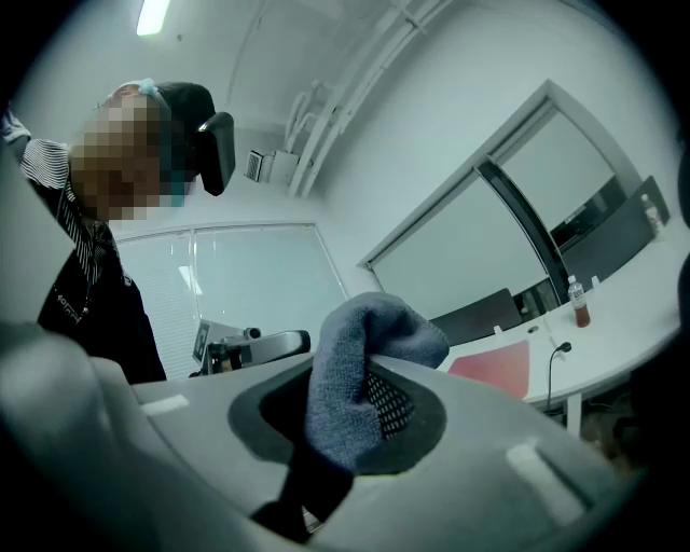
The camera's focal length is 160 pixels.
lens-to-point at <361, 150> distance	49.4 in.
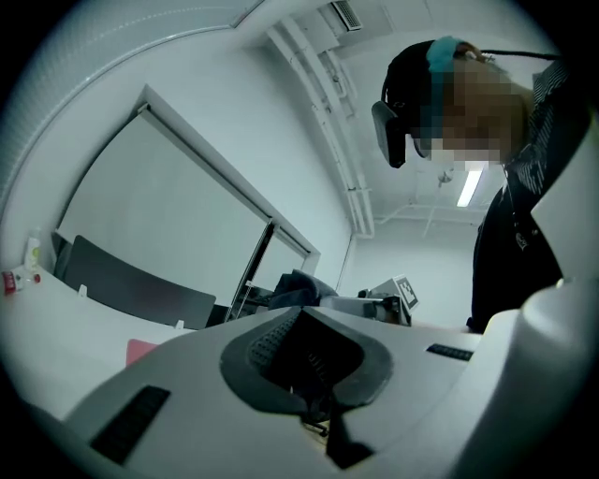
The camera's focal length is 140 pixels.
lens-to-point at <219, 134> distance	24.0 in.
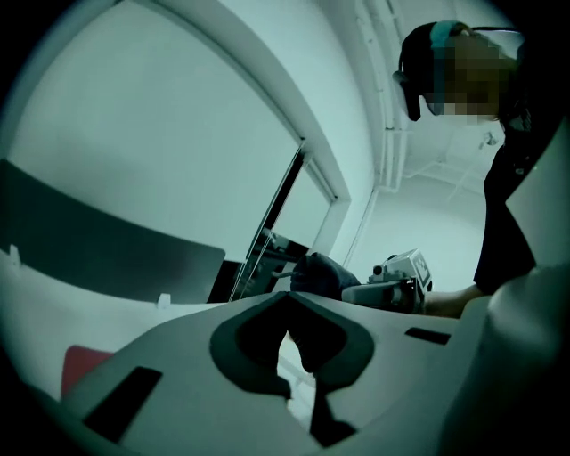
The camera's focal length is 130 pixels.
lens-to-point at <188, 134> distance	14.7 in.
